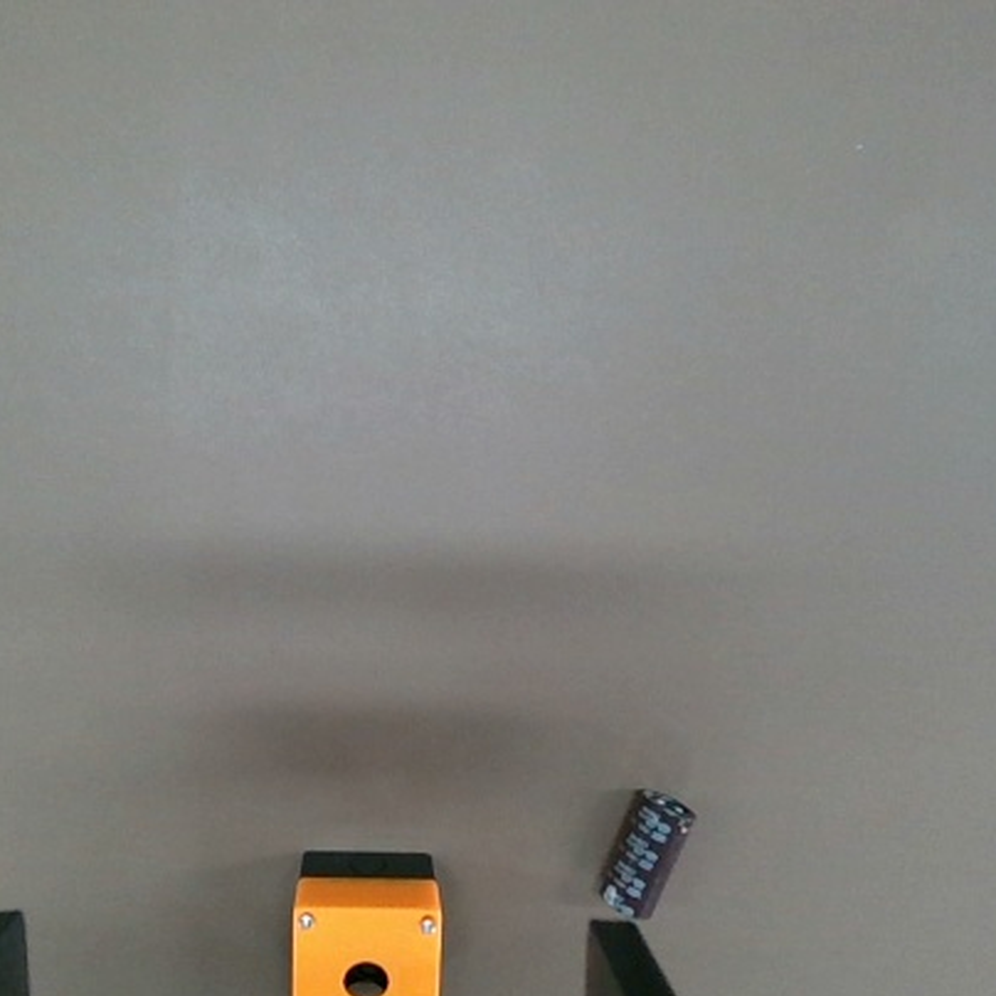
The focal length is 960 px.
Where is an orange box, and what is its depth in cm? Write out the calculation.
Pixel: (368, 910)
Endpoints: (294, 954), (440, 954)
Span in the image = 440 - 294 = 146 px
True span ≈ 7.0 cm
Depth = focal length · true span / span in the image = 960 · 7.0 / 146 = 46.0 cm
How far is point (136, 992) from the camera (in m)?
0.531
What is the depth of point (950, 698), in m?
0.506
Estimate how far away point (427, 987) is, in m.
0.465
